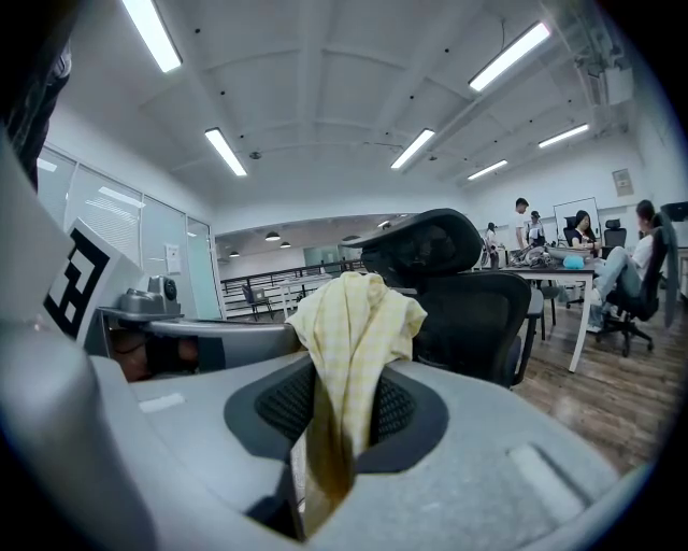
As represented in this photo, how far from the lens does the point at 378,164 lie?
4.099 meters

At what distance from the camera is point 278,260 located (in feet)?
17.161

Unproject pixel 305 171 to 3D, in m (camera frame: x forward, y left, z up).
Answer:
(3.704, 0.887, 2.542)

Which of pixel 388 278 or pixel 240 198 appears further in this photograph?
pixel 240 198

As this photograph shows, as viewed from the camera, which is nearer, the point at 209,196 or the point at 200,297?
the point at 200,297

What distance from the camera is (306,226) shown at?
5243 mm

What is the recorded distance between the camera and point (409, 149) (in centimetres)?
234.7

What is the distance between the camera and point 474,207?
4.450 m

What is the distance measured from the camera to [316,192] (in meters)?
3.825

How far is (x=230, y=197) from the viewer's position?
3357 mm

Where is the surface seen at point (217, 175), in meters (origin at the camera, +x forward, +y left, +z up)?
(2.979, 2.923, 2.276)

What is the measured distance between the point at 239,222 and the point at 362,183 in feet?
10.902

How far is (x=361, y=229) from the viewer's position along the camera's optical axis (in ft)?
18.503

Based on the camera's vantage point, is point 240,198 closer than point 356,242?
No

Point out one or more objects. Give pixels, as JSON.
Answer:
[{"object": "yellow cloth", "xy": [354, 324]}]

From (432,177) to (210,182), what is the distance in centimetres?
644.5

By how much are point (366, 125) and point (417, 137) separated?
3.997 ft

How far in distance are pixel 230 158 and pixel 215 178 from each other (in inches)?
72.01
